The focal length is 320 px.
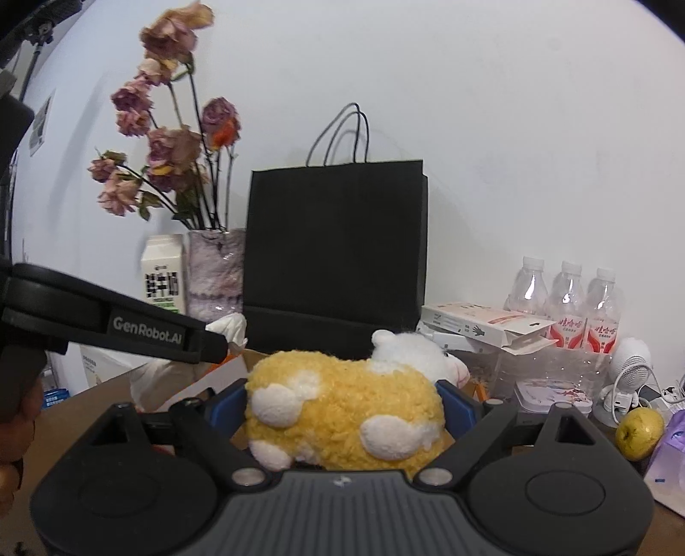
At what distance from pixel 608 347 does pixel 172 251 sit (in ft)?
2.300

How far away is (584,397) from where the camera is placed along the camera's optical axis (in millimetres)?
315

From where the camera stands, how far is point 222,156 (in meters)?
0.548

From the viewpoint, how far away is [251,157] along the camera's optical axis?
53.9 cm

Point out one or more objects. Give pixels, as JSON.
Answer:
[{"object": "yellow-green fruit", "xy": [638, 432]}, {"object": "cloth", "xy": [229, 327]}, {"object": "small fan", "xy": [629, 364]}]

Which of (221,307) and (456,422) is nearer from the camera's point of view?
(456,422)

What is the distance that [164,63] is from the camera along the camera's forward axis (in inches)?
12.91

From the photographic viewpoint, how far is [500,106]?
1.234 ft

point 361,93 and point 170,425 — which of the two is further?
point 361,93

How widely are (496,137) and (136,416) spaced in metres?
0.521

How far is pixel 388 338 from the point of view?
0.184 metres

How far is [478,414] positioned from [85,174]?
4.186 ft

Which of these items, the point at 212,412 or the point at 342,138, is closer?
the point at 212,412

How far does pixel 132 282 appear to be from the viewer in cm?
73.6

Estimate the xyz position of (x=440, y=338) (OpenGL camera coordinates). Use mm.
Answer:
(116, -35, -367)

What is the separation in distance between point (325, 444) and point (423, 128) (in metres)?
0.479

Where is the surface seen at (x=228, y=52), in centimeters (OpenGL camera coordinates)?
(-26.0, 57.7, -50.8)

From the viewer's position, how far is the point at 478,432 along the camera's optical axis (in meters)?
0.073
